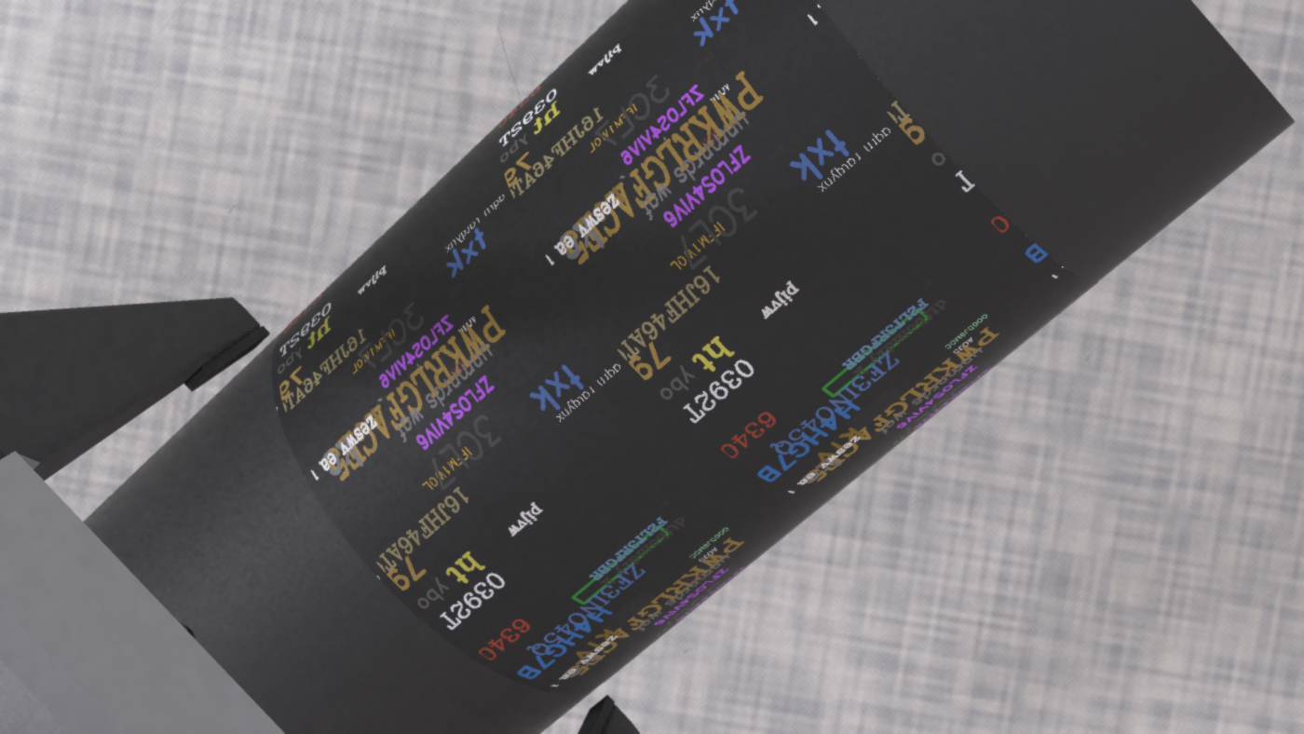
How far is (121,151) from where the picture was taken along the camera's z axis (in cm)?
53.6

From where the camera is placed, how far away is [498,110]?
0.536 m

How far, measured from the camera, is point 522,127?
0.324m

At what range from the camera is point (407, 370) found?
319 mm

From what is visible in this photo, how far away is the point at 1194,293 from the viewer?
1.765 ft

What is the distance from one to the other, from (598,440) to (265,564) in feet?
0.207

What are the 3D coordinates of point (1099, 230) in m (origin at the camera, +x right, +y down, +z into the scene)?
(0.069, -0.021, 0.302)

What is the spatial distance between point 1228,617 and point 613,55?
0.997ft

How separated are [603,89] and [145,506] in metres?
0.114

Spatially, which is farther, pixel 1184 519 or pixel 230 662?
pixel 1184 519

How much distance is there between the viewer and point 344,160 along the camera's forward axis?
53.7 centimetres

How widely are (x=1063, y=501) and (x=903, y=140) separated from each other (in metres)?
0.272

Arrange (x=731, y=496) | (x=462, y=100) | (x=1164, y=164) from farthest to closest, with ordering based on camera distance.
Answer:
(x=462, y=100), (x=731, y=496), (x=1164, y=164)

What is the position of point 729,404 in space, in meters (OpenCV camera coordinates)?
(0.012, 0.006, 0.306)

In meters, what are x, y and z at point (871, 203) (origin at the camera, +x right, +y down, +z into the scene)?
(0.033, -0.024, 0.292)

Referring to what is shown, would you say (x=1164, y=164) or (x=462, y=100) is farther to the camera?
(x=462, y=100)

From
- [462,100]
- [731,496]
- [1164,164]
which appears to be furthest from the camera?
[462,100]

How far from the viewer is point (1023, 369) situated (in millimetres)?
538

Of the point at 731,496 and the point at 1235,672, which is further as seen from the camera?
the point at 1235,672

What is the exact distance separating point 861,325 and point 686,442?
3.3cm

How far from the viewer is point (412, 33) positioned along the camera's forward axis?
536 millimetres

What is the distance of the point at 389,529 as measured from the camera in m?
0.320

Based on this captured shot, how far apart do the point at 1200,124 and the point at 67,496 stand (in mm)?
353
